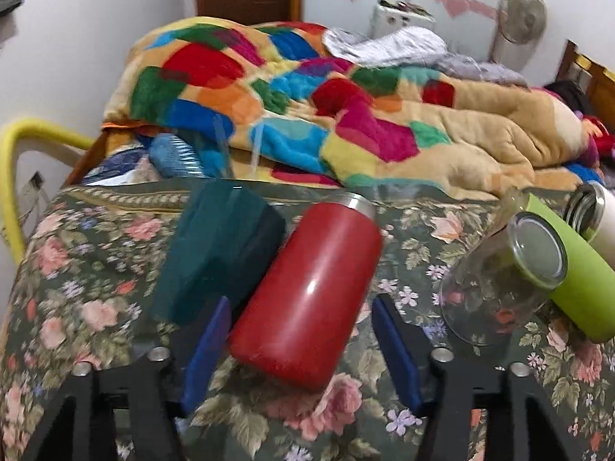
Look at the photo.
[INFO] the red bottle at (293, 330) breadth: 6cm
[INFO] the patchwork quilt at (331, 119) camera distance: 47cm
